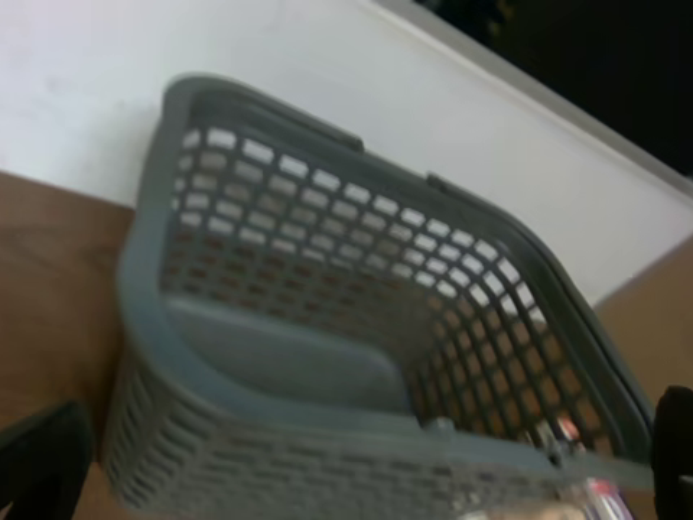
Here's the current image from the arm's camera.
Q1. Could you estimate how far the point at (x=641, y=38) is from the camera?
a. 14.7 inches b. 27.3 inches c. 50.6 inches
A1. b. 27.3 inches

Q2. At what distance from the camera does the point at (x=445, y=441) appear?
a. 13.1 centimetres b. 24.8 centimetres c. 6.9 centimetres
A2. b. 24.8 centimetres

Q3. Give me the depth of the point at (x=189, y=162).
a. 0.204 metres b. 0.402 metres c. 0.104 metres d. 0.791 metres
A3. b. 0.402 metres

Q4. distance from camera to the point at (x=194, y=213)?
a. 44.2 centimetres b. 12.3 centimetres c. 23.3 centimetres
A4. a. 44.2 centimetres

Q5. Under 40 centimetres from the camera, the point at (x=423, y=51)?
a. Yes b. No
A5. b. No

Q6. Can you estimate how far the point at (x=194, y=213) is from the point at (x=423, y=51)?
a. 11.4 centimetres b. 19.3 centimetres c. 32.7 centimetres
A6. c. 32.7 centimetres

